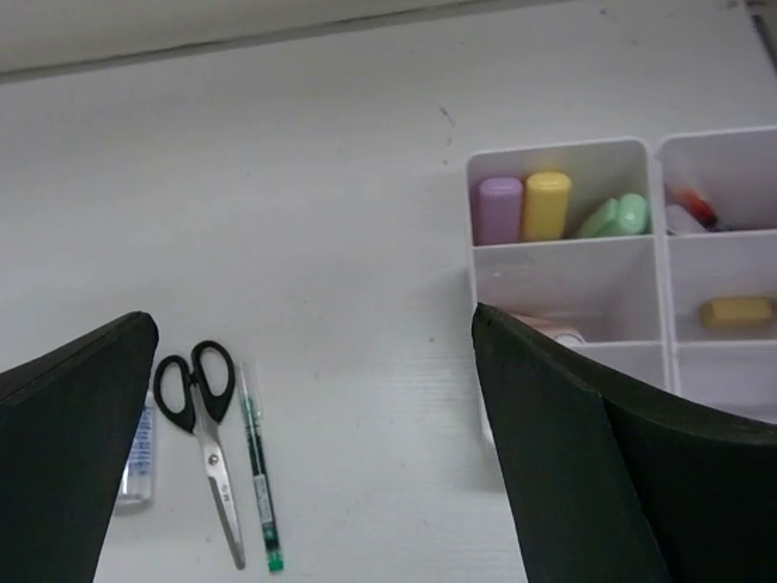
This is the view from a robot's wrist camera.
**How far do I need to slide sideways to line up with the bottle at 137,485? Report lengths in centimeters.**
12.9 cm left

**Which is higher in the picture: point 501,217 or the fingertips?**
Point 501,217

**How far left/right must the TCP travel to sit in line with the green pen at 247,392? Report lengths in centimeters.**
5.6 cm left

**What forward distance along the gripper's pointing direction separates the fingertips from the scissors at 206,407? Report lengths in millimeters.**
92 mm

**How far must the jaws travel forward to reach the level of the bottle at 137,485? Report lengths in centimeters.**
4.0 cm

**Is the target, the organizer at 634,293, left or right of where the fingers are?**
Right

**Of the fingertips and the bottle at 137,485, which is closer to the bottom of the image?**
The bottle at 137,485

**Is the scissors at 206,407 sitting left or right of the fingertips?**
Left

